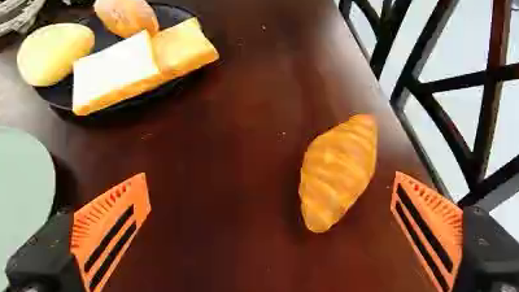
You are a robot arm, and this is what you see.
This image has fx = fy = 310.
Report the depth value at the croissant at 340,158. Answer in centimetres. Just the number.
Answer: 28.8
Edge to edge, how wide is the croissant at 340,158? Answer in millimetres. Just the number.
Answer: 64
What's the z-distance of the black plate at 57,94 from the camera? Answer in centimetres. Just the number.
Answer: 40.9
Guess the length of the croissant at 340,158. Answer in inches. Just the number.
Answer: 4.1
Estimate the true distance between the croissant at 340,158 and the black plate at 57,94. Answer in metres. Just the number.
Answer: 0.376
